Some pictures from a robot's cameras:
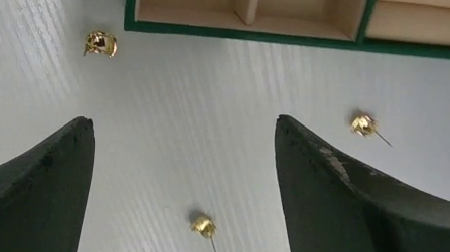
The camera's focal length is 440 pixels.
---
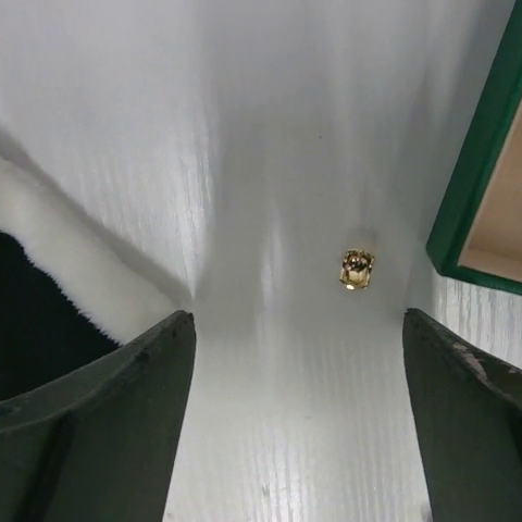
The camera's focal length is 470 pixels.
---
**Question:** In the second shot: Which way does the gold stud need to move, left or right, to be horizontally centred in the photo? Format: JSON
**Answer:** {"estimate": "left"}

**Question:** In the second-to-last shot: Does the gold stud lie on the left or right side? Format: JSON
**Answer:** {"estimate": "left"}

